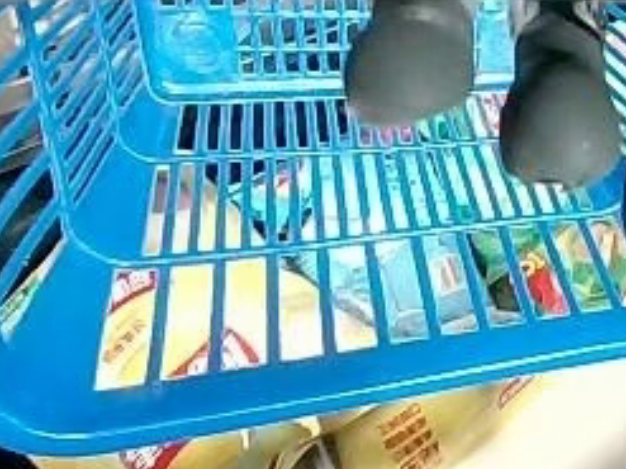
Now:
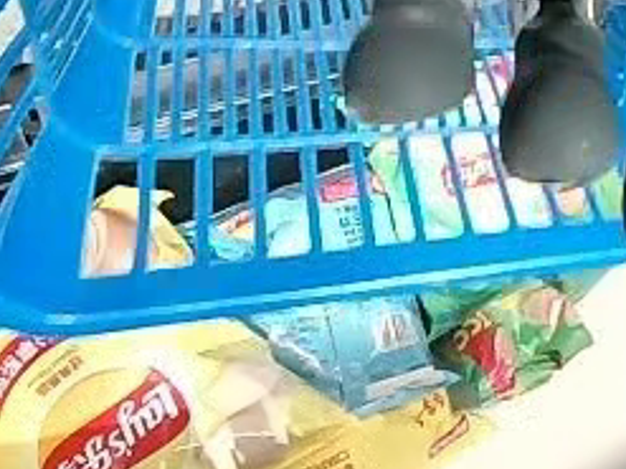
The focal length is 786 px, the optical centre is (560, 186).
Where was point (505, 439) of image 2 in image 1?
[571, 384]
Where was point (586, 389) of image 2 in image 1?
out of view
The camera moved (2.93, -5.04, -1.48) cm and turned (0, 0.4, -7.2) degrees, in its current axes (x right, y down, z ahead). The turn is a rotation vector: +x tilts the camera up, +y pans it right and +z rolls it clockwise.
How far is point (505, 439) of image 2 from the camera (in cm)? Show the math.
Match in image 1: (571, 384)
Lens distortion: small
With the camera's turn undone = (571, 384) rotated by (0, -0.4, 7.2) degrees = (541, 383)
Disparity in y = 383 - 439 = -56 px
Pixels from centre = 383 - 186 = 197 px
Depth = (focal length · move down - pixels from centre · move ahead) / disparity = (786 · (-5.04) - 197 · (-1.48)) / (-56) = (-3961.44 - (-291.56)) / (-56) = -3669.88 / (-56) = 65.5 cm
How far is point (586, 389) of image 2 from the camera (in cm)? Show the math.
Match in image 1: out of view, so can't triangulate
Depth by eye ≈ 69.9 cm
